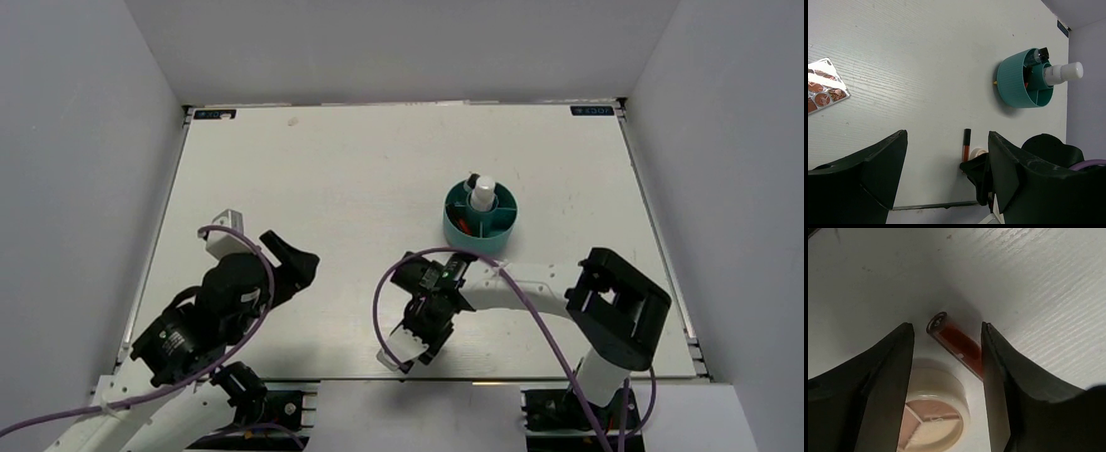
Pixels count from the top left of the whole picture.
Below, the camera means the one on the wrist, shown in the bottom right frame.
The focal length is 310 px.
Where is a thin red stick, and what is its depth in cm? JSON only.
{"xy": [958, 341], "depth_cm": 14.7}
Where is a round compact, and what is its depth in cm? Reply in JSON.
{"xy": [932, 420], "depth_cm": 15.8}
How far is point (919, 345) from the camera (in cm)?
15.4
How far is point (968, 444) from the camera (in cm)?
18.9
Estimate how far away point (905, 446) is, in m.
0.162
